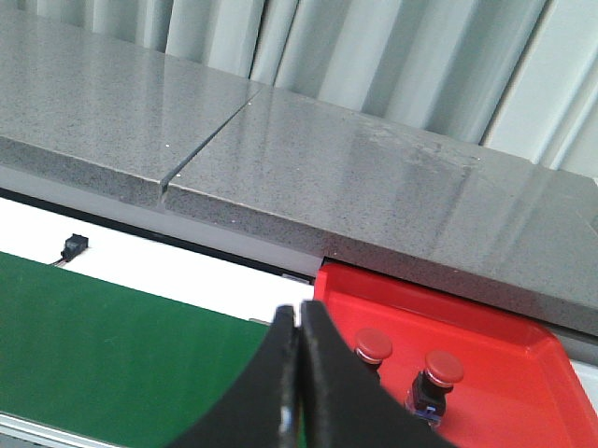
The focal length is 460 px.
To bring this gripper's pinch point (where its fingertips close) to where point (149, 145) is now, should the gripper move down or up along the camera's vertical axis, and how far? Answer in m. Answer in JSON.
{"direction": "up", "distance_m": 0.130}

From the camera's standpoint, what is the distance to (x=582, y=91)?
1.046 metres

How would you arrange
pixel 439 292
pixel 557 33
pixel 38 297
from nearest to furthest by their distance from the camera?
pixel 38 297
pixel 439 292
pixel 557 33

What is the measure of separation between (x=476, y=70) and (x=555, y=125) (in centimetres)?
22.3

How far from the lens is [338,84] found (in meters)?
1.137

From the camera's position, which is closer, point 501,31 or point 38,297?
point 38,297

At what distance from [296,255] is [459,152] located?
595mm

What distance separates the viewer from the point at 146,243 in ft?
2.037

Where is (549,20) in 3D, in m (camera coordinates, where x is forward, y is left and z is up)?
(1.008, -0.551, 0.420)

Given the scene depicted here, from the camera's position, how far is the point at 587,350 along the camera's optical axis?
627 mm

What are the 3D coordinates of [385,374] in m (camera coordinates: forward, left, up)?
(0.523, -0.101, -0.183)

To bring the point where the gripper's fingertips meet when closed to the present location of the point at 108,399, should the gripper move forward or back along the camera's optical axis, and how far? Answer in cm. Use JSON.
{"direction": "forward", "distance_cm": 22.1}

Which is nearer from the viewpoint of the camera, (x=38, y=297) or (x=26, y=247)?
(x=38, y=297)

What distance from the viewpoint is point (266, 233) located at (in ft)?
1.941

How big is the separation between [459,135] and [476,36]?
23.1cm

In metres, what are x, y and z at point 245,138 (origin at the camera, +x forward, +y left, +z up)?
(0.783, 0.087, 0.128)

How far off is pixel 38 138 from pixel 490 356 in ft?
2.107

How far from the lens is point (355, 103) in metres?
1.135

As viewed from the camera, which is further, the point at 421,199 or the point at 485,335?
the point at 421,199

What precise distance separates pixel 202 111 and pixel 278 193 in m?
0.304

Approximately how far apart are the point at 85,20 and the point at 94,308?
0.984m

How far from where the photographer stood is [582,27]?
999 mm

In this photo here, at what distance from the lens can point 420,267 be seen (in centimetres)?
58.5

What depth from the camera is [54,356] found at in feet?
1.175

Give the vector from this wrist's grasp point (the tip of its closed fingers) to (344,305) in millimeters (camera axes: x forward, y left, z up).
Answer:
(490, -60, -90)

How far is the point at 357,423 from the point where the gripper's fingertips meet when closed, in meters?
0.051

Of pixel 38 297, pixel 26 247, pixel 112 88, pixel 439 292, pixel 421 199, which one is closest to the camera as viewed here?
pixel 38 297
